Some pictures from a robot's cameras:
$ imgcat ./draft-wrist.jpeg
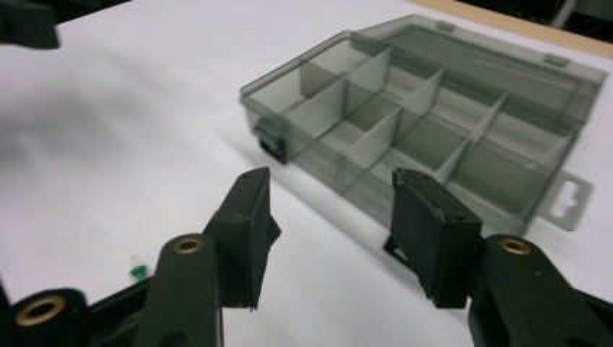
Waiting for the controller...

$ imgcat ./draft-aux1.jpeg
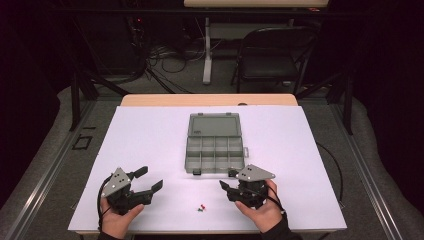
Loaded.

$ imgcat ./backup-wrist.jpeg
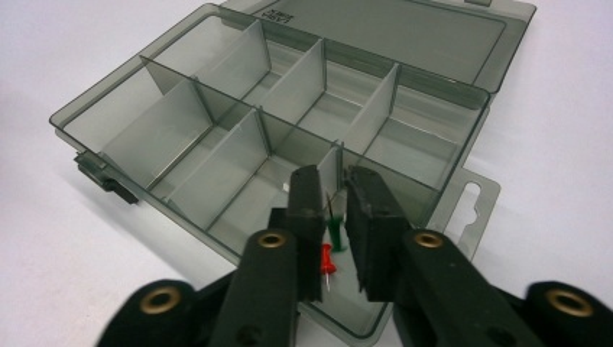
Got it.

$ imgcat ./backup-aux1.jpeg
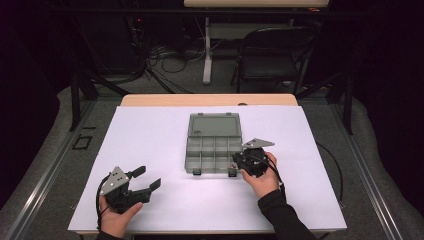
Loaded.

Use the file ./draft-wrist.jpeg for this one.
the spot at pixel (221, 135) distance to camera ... 26 centimeters
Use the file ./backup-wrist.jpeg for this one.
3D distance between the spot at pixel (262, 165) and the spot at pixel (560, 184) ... 17 centimeters
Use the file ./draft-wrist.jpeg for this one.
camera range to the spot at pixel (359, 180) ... 19 centimeters
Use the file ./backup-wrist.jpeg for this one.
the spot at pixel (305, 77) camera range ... 19 centimeters
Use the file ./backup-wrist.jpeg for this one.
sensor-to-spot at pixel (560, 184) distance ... 17 centimeters
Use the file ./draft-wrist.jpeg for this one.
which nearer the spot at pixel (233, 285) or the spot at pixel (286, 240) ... the spot at pixel (233, 285)
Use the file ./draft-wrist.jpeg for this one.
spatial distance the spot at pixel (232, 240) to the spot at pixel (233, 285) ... 1 centimeter
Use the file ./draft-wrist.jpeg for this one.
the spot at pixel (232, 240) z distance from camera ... 7 centimeters
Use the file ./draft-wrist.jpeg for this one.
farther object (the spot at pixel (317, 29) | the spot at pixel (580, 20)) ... the spot at pixel (580, 20)
